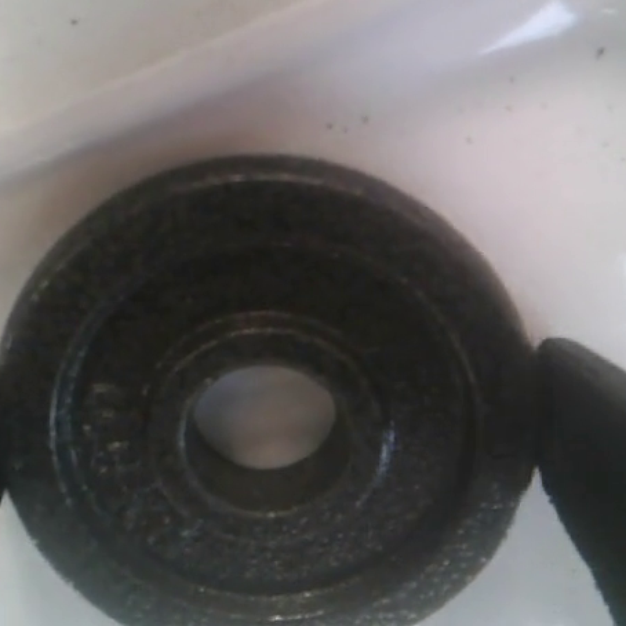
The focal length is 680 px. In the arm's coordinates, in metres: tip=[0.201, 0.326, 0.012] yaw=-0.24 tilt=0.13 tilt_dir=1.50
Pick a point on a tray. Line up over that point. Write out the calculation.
Tray: at (586, 144)
Spot straight below the gripper: (249, 445)
Offset right in the image ≈ 0.057 m
Offset up in the image ≈ 0.053 m
Image right, in the arm's axes = (cos(yaw), sin(yaw)) = (cos(-0.24), sin(-0.24)) = (0.971, -0.238)
Image up, in the arm's axes = (-sin(yaw), cos(yaw)) = (0.238, 0.971)
Move = offset right × image right + offset up × image up = 0.057 × (0.971, -0.238) + 0.053 × (0.238, 0.971) = (0.068, 0.038) m
Target = tip + move = (0.201, 0.326) + (0.068, 0.038) = (0.269, 0.364) m
Length of the move = √(0.068² + 0.038²) = 0.078 m
Already lined up (within 0.02 m)? 0.078 ≥ 0.02, so no
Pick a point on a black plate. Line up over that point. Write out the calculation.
Black plate: at (264, 404)
Spot straight below the gripper: (249, 445)
Offset right in the image ≈ 0.002 m
Offset up in the image ≈ 0.007 m
Image right, in the arm's axes = (cos(yaw), sin(yaw)) = (cos(-0.24), sin(-0.24)) = (0.971, -0.238)
Image up, in the arm's axes = (-sin(yaw), cos(yaw)) = (0.238, 0.971)
Move = offset right × image right + offset up × image up = 0.002 × (0.971, -0.238) + 0.007 × (0.238, 0.971) = (0.004, 0.006) m
Target = tip + move = (0.201, 0.326) + (0.004, 0.006) = (0.205, 0.332) m
Length of the move = √(0.004² + 0.006²) = 0.007 m
Already lined up (within 0.02 m)? 0.007 < 0.02, so yes
